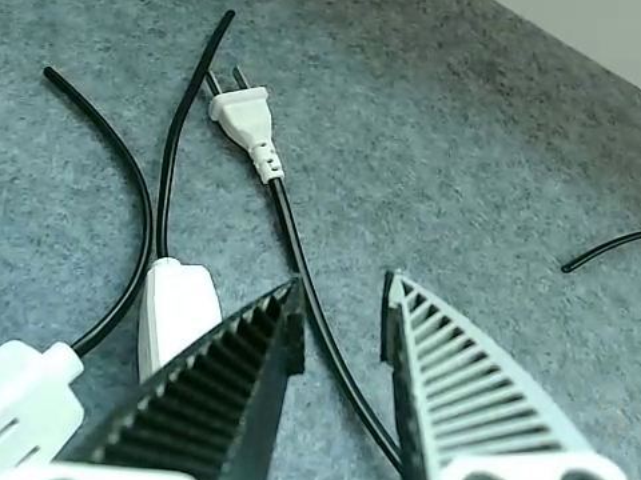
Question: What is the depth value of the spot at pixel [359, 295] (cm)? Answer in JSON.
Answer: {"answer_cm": 23.0}

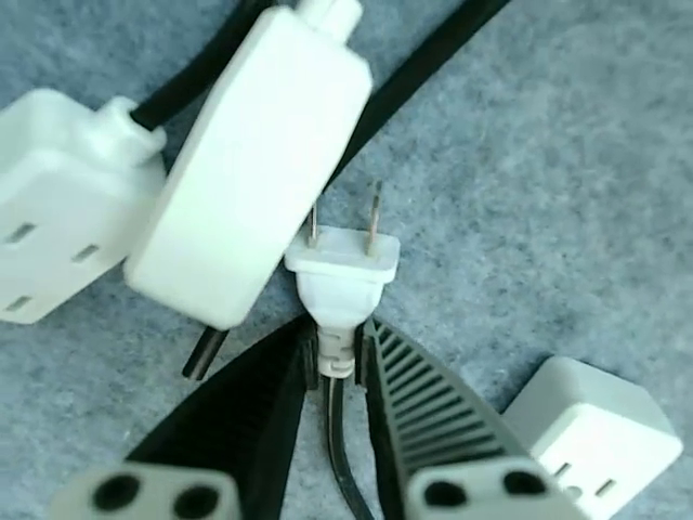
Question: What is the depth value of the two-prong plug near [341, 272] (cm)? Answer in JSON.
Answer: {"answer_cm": 10.0}

